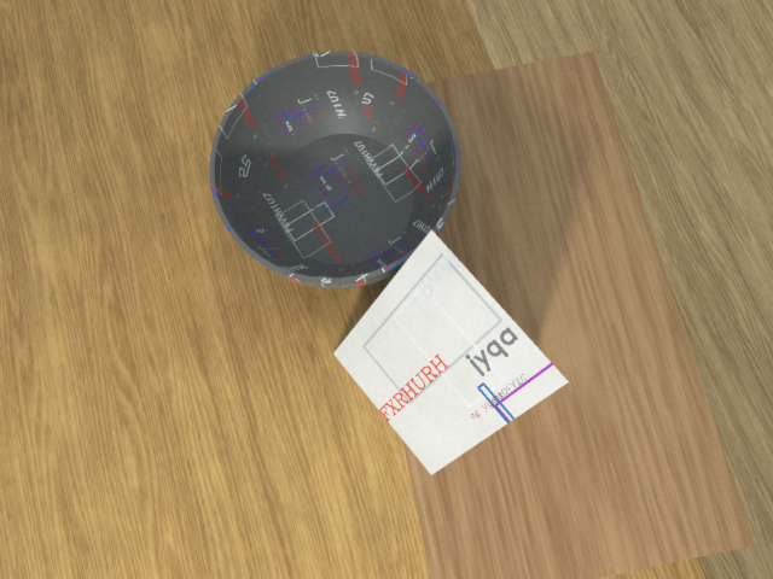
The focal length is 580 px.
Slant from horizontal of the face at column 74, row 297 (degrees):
0
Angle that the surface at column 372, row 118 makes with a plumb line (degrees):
40
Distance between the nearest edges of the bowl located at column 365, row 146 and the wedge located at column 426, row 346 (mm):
5
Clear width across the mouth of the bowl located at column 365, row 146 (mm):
181
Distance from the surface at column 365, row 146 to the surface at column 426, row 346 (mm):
203
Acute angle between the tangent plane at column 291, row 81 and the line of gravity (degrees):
7
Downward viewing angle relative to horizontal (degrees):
76
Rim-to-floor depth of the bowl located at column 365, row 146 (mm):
69
